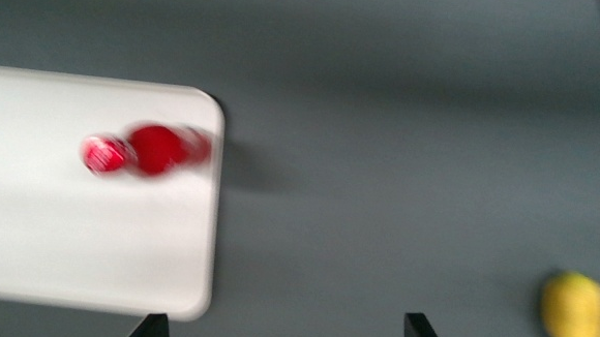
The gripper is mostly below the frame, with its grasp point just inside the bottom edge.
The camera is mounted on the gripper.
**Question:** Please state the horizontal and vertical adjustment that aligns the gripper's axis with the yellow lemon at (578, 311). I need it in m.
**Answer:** right 0.30 metres, down 0.12 metres

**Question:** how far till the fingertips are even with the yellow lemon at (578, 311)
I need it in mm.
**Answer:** 255 millimetres

